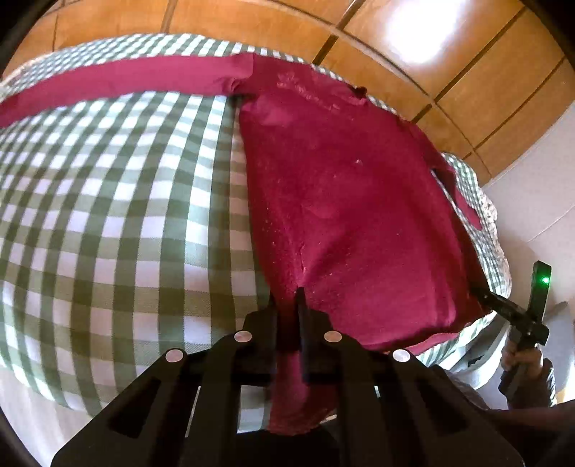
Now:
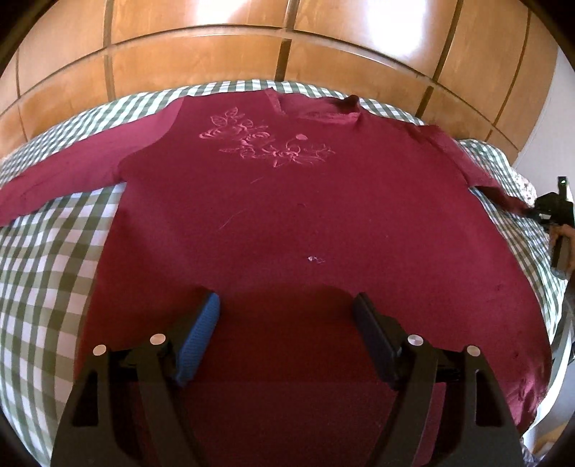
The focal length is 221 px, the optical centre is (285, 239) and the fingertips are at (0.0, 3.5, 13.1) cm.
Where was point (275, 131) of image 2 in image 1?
[320, 97]
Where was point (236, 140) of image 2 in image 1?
[302, 96]
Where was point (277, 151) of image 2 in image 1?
[326, 112]
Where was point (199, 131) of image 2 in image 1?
[274, 84]
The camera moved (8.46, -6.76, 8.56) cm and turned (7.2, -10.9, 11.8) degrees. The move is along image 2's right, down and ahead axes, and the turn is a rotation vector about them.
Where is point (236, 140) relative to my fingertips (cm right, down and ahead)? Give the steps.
Same point in image 1: (302, 96)
Lens distortion: noticeable, but triangulation still works here
With the camera's turn undone = (302, 96) rotated by (-7.2, 10.9, -11.8) degrees = (317, 126)
Disparity in x = 317 - 236 = 81 px
Pixels from centre = 317 - 285 = 32 px
Depth = (focal length * move right - pixels from centre * move ahead) / disparity = (221 * 8.46 - 32 * 8.56) / 81 = (1869.66 - 273.92) / 81 = 1595.74 / 81 = 19.7 cm
Right of the camera: about -4.8 cm
Down from the camera: about -9.7 cm
From the fingertips = (right, down, depth) - fingertips = (-4.8, -9.7, 19.7) - (0.0, 3.5, 13.1) = (-4.8, -13.2, 6.6) cm
Between the fingers? no
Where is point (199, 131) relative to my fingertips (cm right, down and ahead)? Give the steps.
Same point in image 1: (274, 84)
Lens distortion: noticeable, but triangulation still works here
With the camera's turn undone = (274, 84) rotated by (-7.2, 10.9, -11.8) degrees = (289, 123)
Disparity in x = 289 - 199 = 90 px
Pixels from centre = 289 - 285 = 4 px
Depth = (focal length * move right - pixels from centre * move ahead) / disparity = (221 * 8.46 - 4 * 8.56) / 90 = (1869.66 - 34.24) / 90 = 1835.42 / 90 = 20.4 cm
Right of the camera: about -9.3 cm
Down from the camera: about -11.6 cm
From the fingertips = (right, down, depth) - fingertips = (-9.3, -11.6, 20.4) - (0.0, 3.5, 13.1) = (-9.3, -15.1, 7.3) cm
Between the fingers? no
